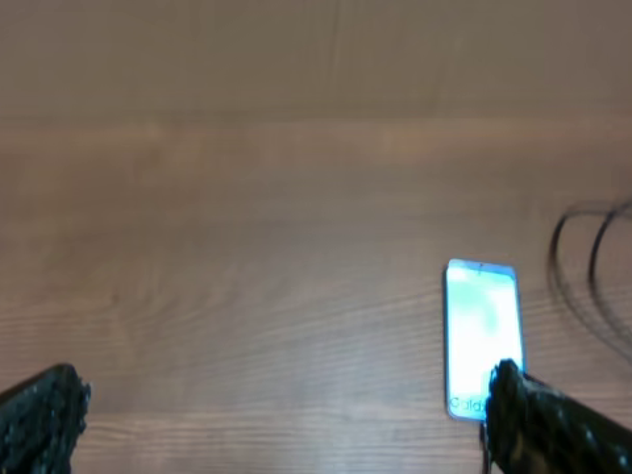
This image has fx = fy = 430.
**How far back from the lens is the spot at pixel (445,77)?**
around 0.566 metres

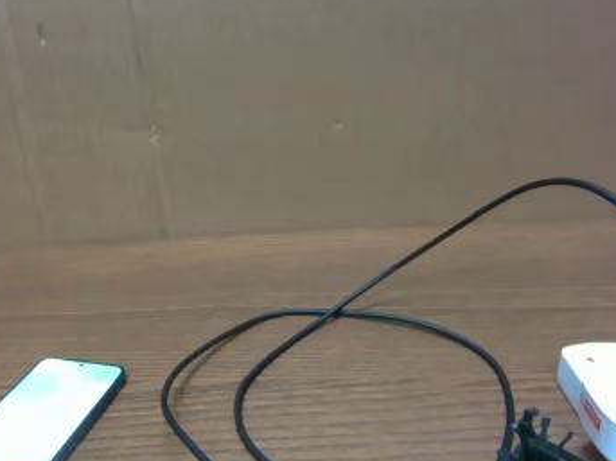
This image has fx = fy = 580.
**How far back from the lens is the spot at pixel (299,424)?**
around 0.366 metres

